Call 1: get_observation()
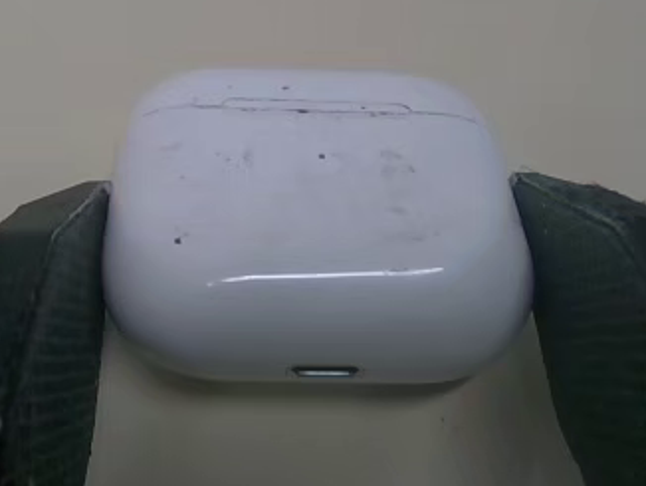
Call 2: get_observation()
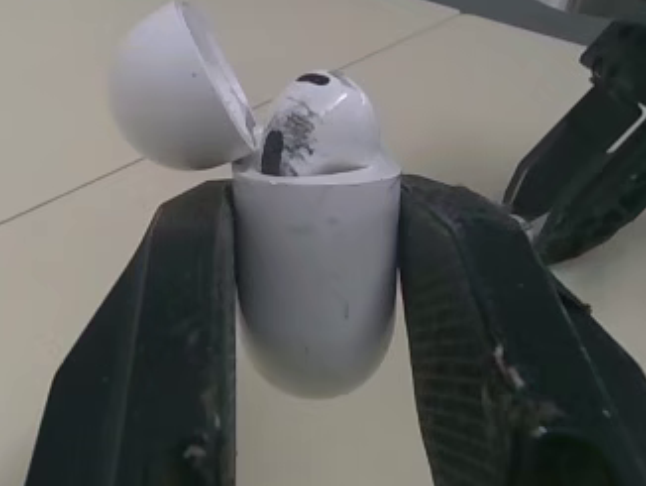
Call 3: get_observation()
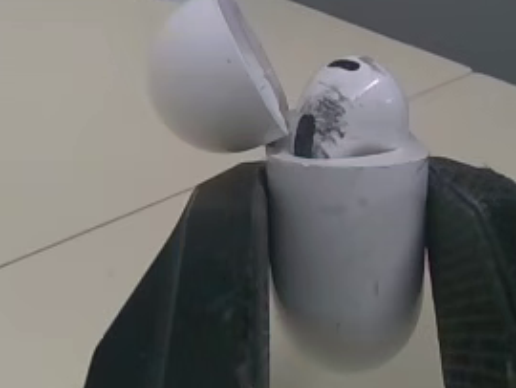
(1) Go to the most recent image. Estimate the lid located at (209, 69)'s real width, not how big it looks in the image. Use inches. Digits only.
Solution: 0.6
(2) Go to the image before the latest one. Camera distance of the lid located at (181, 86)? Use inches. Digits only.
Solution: 3.5
